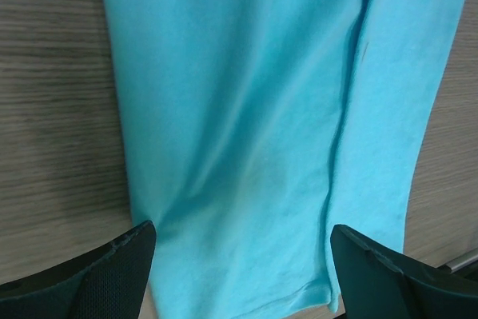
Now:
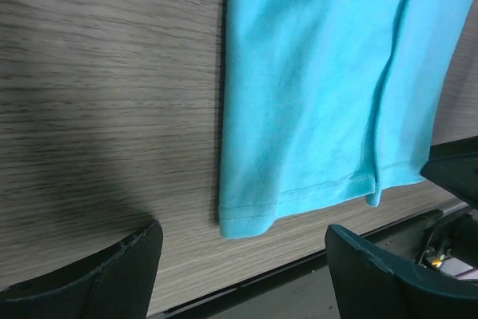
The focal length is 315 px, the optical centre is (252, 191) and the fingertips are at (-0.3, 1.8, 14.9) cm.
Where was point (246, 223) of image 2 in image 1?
out of view
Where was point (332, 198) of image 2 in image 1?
[284, 312]
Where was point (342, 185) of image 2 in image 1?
[295, 297]
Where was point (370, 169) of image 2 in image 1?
[325, 279]
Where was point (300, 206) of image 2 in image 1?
out of view
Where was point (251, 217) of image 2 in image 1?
out of view
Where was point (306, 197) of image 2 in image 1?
[254, 317]
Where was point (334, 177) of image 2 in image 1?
[285, 293]
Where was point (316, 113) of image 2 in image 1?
[250, 257]
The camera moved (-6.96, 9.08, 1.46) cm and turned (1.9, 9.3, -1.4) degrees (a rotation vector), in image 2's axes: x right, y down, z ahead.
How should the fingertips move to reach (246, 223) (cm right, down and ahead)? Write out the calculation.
Match in image 1: out of view, so can't triangulate
Depth by eye ~ 16.8 cm
Right of the camera = (x - centre x) * depth / focal length = (246 - 252) * 16.8 / 315 = -0.3 cm
Down from the camera = (y - centre y) * depth / focal length = (223 - 191) * 16.8 / 315 = 1.7 cm
From the fingertips = (right, down, depth) - fingertips = (-0.3, 1.7, 16.8) - (-0.3, 1.8, 14.9) = (0.0, -0.1, 1.9) cm
Would the fingertips close on that exact spot? maybe
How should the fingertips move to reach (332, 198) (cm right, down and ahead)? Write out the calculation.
Match in image 1: (284, 312)
Lens distortion: small
Without the rotation = (284, 312) rotated by (-1.9, -9.3, 1.4) degrees = (230, 324)
Parallax in y = 324 - 198 = 126 px
Pixels from centre = 324 - 191 = 133 px
Depth = (focal length * move down - pixels from centre * move ahead) / parallax = (315 * 9.08 - 133 * 1.46) / 126 = (2860.2 - 194.18) / 126 = 2666.02 / 126 = 21.2 cm
Right of the camera = (x - centre x) * depth / focal length = (332 - 252) * 21.2 / 315 = 5.4 cm
Down from the camera = (y - centre y) * depth / focal length = (198 - 191) * 21.2 / 315 = 0.5 cm
From the fingertips = (right, down, depth) - fingertips = (5.4, 0.5, 21.2) - (-0.3, 1.8, 14.9) = (5.7, -1.3, 6.3) cm
Would the fingertips close on that exact spot? no
